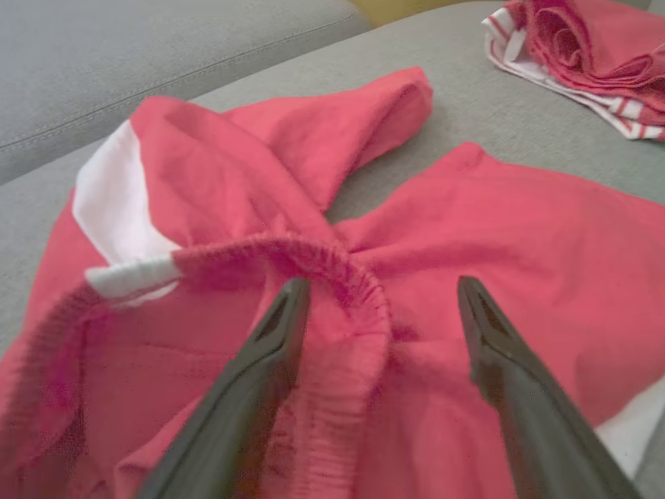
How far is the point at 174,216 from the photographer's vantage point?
0.444 ft

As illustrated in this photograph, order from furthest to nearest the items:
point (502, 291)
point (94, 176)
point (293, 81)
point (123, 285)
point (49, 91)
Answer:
point (49, 91), point (293, 81), point (94, 176), point (502, 291), point (123, 285)

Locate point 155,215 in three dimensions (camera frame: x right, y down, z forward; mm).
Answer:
(-61, -12, 138)

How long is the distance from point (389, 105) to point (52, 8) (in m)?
0.576

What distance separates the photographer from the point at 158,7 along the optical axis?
0.499 metres

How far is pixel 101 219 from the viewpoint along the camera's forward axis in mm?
147

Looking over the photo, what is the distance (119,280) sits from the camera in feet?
0.349

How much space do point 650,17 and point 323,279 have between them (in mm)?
367

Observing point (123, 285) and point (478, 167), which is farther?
point (478, 167)

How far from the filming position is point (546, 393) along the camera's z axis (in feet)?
0.209

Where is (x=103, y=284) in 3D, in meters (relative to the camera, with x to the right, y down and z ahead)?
(-0.060, 0.009, 0.105)

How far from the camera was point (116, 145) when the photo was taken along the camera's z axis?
169 millimetres

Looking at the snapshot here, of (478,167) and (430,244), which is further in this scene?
(478,167)

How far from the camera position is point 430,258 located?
140 mm

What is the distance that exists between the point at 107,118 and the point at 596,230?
0.443 meters

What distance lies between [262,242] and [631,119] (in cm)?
24.8

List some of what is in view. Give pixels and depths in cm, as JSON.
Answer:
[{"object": "garment", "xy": [542, 235], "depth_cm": 13.5}]

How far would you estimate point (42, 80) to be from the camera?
0.408 meters
